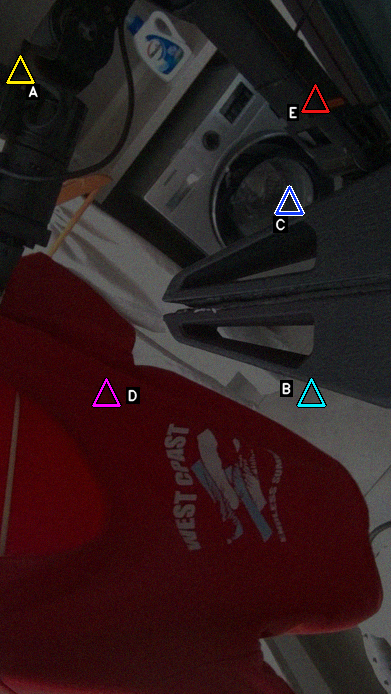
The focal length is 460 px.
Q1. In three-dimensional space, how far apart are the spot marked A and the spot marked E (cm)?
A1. The real-world distance between the spot marked A and the spot marked E is approximately 35.1cm.

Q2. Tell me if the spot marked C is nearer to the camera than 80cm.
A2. No

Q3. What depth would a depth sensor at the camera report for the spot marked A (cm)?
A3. The spot marked A lies at roughly 37.3cm from the camera.

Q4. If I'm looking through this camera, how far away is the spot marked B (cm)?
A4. From the look of it, the spot marked B is 162.4cm from the camera.

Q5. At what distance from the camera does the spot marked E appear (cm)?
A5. The range from the camera to the spot marked E is 55.5cm.

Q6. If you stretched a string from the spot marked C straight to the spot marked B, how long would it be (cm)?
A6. The segment joining the spot marked C and the spot marked B has a length of 70.3cm.

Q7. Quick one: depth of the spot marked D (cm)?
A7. From the viewpoint of this photo, the spot marked D is 41.4cm away.

